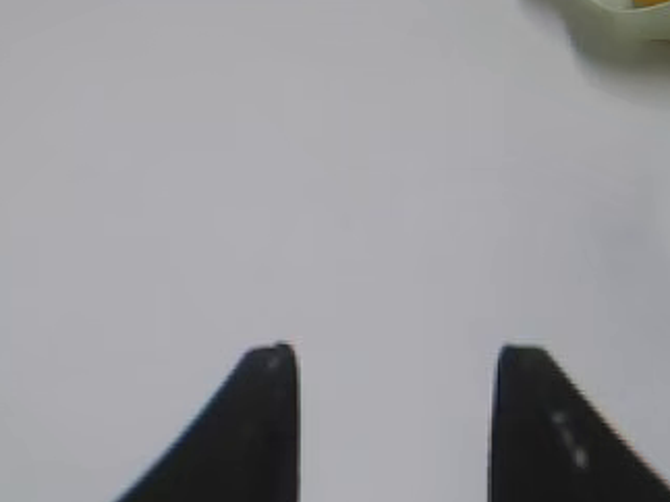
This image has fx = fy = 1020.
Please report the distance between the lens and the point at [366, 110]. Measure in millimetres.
Approximately 491 mm.
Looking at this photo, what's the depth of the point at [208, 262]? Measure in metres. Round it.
Its depth is about 0.44 m.
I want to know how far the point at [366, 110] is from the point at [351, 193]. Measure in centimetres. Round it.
Roughly 5 cm in a straight line.
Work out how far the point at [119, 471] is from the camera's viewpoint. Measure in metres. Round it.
Roughly 0.38 m from the viewpoint.
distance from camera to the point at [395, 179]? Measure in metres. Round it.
I'd say 0.46 m.
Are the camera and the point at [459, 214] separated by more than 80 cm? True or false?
false
